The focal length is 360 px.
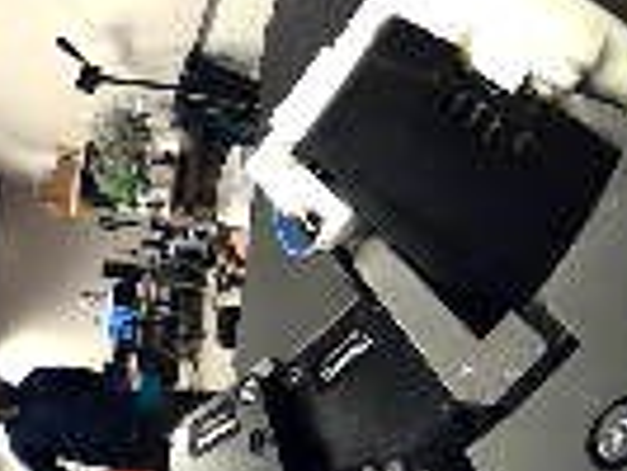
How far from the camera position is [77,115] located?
1565 mm

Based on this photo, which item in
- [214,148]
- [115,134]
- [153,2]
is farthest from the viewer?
[214,148]

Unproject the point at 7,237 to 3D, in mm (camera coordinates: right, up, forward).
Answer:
(-5443, -407, 5225)

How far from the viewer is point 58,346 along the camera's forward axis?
5712 millimetres

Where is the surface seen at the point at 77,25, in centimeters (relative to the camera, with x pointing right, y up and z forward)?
(-64.8, 59.0, 77.0)

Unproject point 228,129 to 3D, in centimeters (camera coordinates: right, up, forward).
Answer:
(-32.2, 41.4, 139.1)

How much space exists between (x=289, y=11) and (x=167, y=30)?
419 millimetres

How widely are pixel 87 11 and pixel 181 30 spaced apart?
27.8 cm

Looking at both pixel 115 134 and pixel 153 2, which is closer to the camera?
pixel 153 2

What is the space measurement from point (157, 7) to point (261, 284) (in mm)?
710

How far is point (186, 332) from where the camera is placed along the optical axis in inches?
213.71

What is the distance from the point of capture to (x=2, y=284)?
5.259 meters

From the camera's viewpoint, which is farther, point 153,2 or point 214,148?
point 214,148

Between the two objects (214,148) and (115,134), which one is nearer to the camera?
(115,134)

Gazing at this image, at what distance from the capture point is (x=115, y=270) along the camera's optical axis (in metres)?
5.155

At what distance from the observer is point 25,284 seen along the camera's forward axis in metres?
5.421

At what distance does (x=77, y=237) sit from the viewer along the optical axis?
18.706 ft

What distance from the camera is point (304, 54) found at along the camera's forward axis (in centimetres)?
58.9

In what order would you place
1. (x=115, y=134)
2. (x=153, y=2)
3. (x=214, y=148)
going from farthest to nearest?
(x=214, y=148) > (x=115, y=134) > (x=153, y=2)

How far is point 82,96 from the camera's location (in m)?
1.312

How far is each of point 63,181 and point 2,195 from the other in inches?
192.84

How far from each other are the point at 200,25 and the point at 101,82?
1.279 feet

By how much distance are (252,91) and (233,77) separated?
81mm
